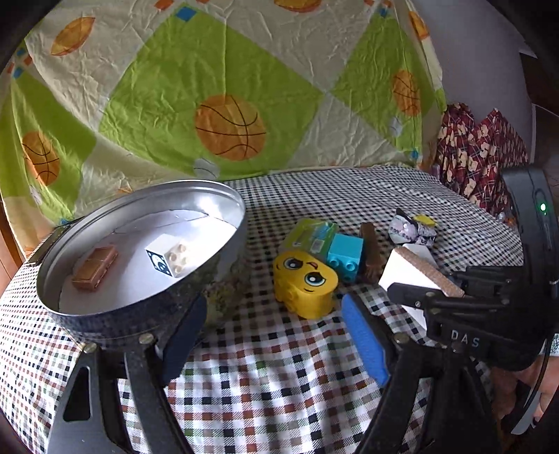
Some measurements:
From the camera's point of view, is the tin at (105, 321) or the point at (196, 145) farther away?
The point at (196, 145).
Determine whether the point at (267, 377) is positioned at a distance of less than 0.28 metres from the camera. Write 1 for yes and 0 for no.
1
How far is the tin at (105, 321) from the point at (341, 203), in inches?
14.7 inches.
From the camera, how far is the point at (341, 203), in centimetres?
36.7 centimetres.
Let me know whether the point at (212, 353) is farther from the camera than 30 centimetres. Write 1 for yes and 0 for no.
0
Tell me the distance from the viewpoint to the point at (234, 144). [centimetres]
43.9 centimetres.
